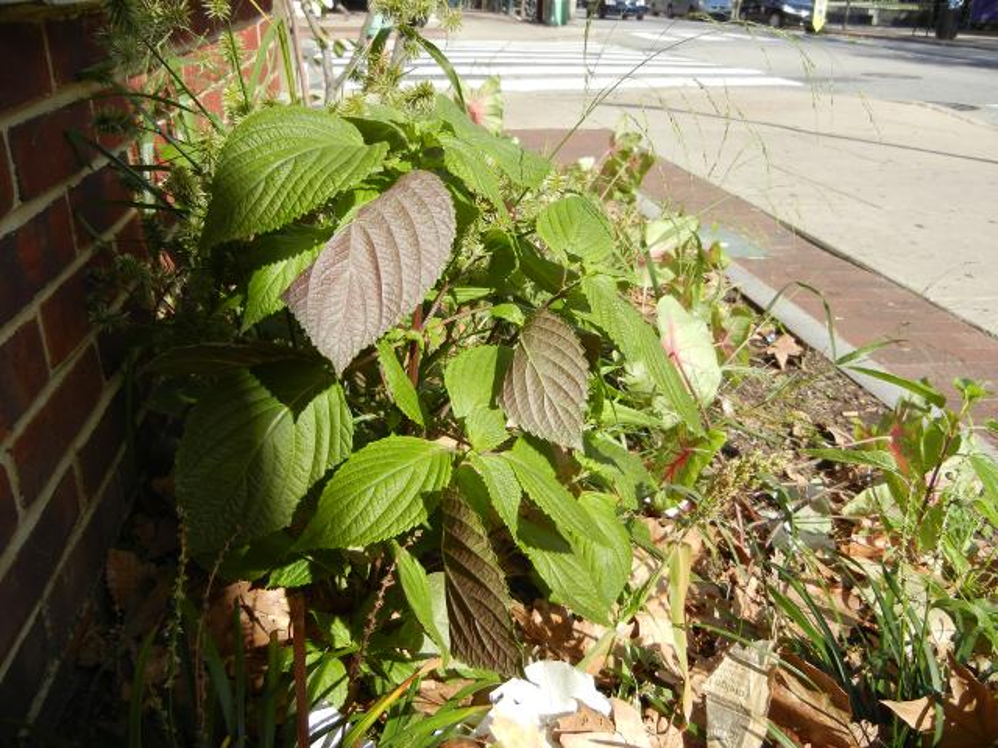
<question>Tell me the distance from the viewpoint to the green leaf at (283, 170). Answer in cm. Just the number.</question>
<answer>87.8</answer>
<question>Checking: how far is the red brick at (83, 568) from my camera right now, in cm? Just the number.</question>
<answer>109.6</answer>
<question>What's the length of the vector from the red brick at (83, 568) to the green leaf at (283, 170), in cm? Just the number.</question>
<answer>40.3</answer>
